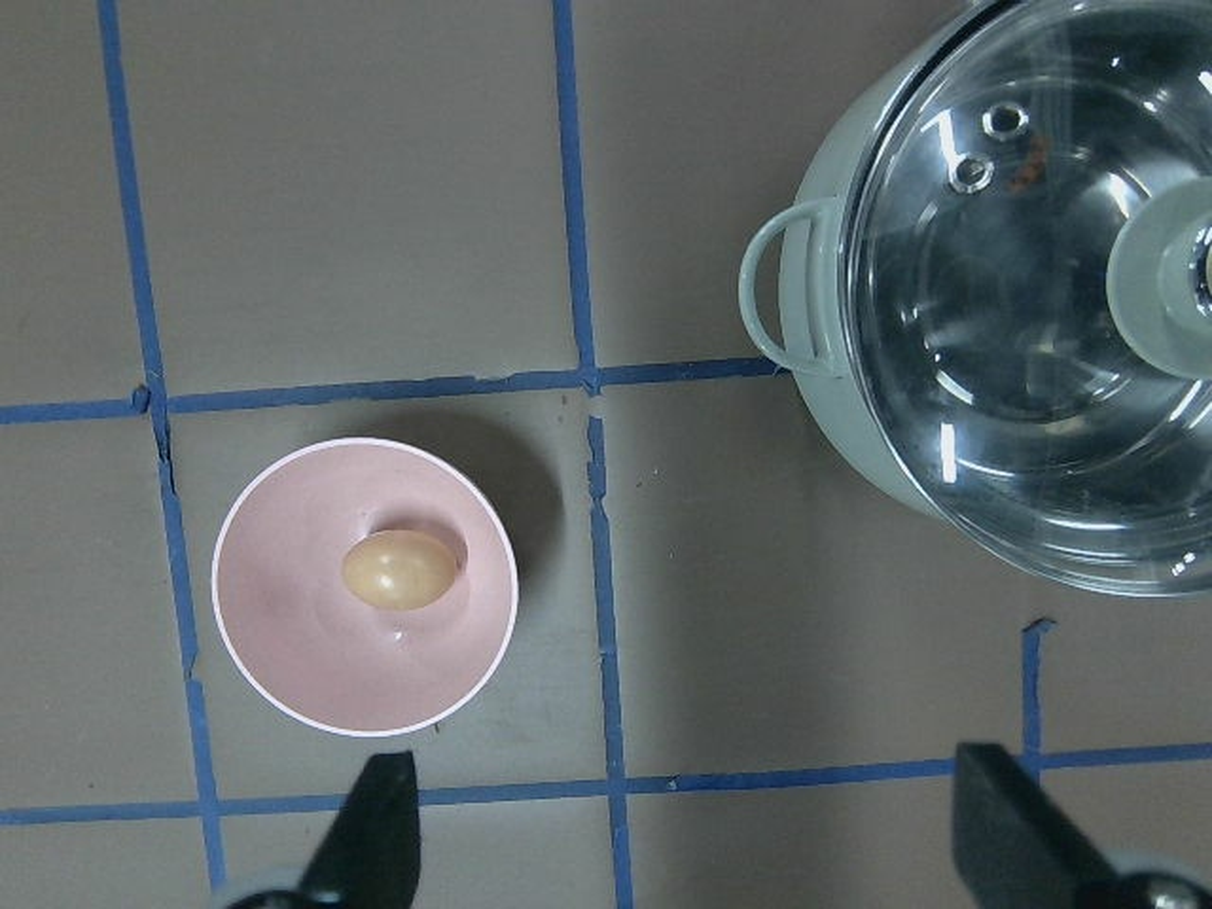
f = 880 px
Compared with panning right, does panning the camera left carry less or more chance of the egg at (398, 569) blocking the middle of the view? more
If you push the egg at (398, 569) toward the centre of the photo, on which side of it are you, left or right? left
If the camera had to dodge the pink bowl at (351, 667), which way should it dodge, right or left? right
